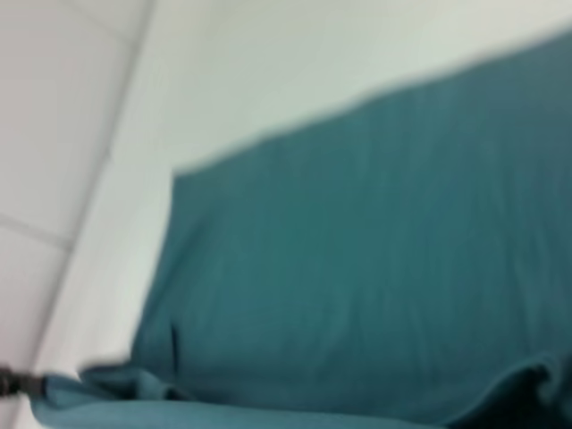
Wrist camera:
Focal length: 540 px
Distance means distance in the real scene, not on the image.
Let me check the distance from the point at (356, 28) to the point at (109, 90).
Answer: about 0.60 metres
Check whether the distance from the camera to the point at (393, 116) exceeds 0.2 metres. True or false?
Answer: true
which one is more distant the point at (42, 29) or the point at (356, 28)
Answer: the point at (42, 29)
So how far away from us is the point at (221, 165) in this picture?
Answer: about 0.65 metres
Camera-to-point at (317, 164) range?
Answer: about 0.50 metres
